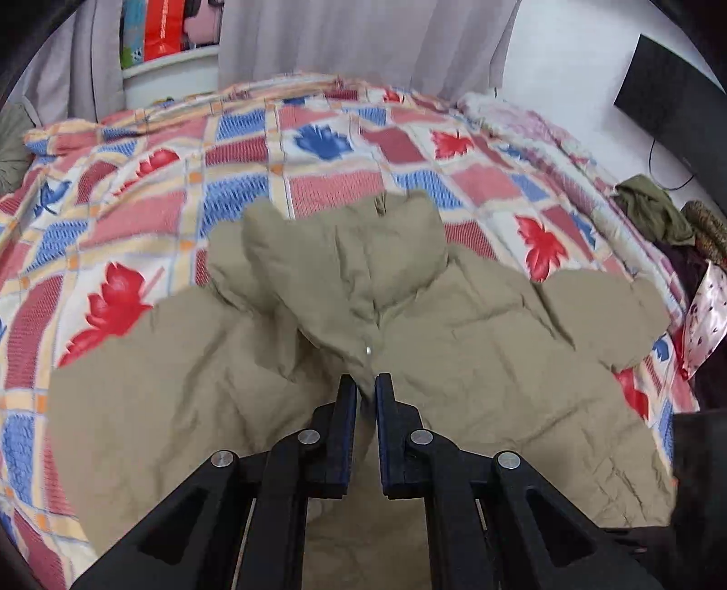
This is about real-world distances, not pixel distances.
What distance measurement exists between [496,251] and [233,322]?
0.345 metres

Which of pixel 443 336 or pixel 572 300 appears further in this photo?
pixel 572 300

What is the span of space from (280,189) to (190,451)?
331mm

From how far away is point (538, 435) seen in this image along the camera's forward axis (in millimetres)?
192

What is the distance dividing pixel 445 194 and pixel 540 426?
0.366 m

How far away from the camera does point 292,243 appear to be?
0.491 feet

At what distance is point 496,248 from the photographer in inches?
14.48

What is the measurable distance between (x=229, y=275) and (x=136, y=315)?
4.98 inches

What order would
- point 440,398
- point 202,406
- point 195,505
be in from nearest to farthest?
point 195,505, point 202,406, point 440,398

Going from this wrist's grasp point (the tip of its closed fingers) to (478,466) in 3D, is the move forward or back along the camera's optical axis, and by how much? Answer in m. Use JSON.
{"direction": "back", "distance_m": 0.064}

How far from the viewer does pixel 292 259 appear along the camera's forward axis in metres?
0.144

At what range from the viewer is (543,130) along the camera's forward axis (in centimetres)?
67.0

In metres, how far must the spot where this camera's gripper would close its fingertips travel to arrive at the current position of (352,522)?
0.100

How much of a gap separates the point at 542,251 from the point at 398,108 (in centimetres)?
49.4

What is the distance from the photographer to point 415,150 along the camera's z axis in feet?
1.549

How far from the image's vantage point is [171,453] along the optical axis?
0.435 feet

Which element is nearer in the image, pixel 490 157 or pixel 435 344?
pixel 435 344

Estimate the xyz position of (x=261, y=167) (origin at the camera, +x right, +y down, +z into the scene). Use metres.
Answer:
(-0.148, -0.203, 0.342)

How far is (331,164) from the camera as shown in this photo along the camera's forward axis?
386 mm

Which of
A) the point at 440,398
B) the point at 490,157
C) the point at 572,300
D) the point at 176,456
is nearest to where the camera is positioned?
the point at 176,456

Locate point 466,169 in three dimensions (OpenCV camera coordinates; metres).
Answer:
(0.192, -0.269, 0.462)

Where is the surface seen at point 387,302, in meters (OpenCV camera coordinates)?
(0.018, -0.007, 0.237)

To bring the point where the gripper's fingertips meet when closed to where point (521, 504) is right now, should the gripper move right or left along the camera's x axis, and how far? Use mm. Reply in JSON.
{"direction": "right", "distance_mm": 36}

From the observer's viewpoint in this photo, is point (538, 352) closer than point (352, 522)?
No

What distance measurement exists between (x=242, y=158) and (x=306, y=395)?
336 mm

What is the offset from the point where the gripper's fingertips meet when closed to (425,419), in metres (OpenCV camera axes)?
(0.045, 0.047, 0.066)

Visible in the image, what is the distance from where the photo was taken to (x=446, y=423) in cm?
19.4
